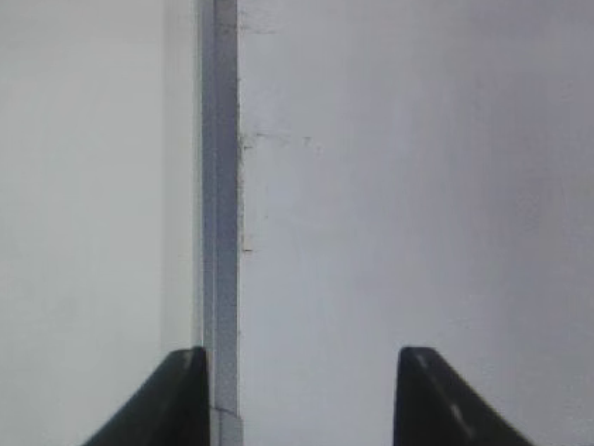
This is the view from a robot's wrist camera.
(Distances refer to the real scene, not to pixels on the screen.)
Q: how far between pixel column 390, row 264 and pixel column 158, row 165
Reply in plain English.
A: roughly 118 mm
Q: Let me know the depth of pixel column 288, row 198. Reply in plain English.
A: It's 323 mm away.
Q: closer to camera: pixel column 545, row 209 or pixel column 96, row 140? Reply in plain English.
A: Looks like pixel column 96, row 140.
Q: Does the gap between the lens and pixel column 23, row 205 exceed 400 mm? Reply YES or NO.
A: NO
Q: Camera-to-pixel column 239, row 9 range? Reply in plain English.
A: The camera is 324 mm from pixel column 239, row 9.
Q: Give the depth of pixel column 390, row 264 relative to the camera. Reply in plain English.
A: The camera is 333 mm from pixel column 390, row 264.
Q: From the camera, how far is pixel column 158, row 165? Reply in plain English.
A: Pixel column 158, row 165 sits about 314 mm away.
